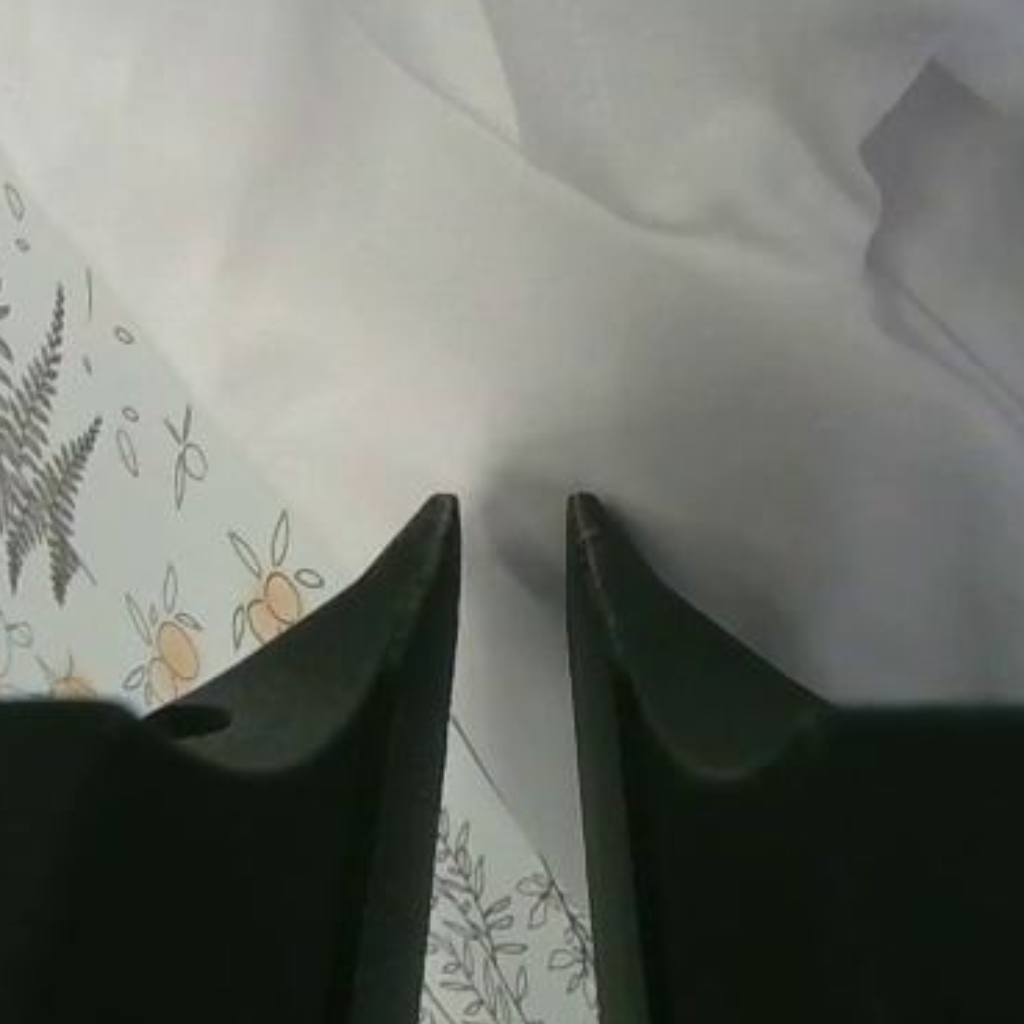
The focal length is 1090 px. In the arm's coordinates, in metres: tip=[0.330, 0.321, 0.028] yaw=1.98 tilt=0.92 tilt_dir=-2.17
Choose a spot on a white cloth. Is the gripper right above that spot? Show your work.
White cloth: pixel (484, 284)
Going straight down, the gripper lands at: (541, 507)
Offset right in the picture: about -0.009 m
Offset up in the picture: about 0.031 m
Picture right, in the arm's axes = (cos(yaw), sin(yaw)) = (cos(1.98), sin(1.98)) = (-0.398, 0.917)
Picture up, in the arm's axes = (-sin(yaw), cos(yaw)) = (-0.917, -0.398)
Move = offset right * picture right + offset up * picture up = -0.009 * (-0.398, 0.917) + 0.031 * (-0.917, -0.398) = (-0.025, -0.021) m
Goal = tip + move = (0.330, 0.321) + (-0.025, -0.021) = (0.305, 0.300) m
Distance to move = sqrt((-0.025)^2 + (-0.021)^2) = 0.033 m
Lined up (within 0.02 m)? 0.033 >= 0.02, so no
